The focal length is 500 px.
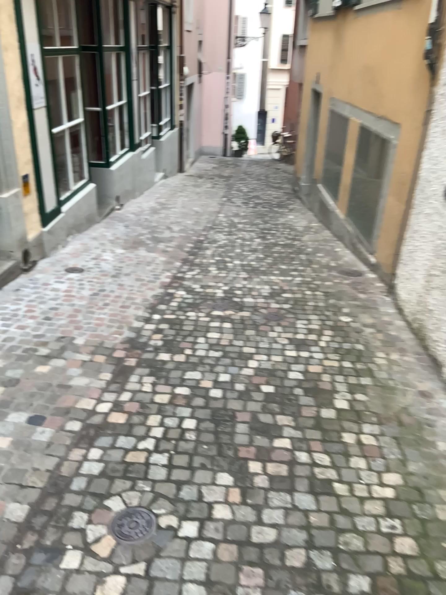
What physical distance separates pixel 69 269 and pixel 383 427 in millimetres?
3182

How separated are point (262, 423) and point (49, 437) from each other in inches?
43.0

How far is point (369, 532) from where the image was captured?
78.3 inches

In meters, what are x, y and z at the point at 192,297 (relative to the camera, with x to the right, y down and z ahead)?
(-0.25, 0.06, 4.31)

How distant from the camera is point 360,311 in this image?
4.17 m

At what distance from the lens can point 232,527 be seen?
1.99 meters

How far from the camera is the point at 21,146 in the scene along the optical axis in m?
4.33

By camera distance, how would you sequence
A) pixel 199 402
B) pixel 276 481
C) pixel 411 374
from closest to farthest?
pixel 276 481 → pixel 199 402 → pixel 411 374

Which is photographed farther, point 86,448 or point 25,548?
point 86,448

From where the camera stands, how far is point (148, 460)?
2344mm

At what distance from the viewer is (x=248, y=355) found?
11.1 feet

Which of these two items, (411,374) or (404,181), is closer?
(411,374)

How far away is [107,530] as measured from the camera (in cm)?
194

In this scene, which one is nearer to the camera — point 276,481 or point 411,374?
point 276,481

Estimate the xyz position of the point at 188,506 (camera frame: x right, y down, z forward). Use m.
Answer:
(-0.14, 0.90, 2.08)

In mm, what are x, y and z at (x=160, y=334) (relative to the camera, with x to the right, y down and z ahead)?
(-448, 316, 3607)

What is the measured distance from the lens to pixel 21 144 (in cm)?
433

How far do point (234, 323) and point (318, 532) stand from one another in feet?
6.66

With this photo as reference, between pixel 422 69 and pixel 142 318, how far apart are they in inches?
116

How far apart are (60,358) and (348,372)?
1.85 m

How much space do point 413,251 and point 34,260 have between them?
335 cm

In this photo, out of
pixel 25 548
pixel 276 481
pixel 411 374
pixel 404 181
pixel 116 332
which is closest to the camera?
pixel 25 548

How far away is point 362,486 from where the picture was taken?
2.24 m
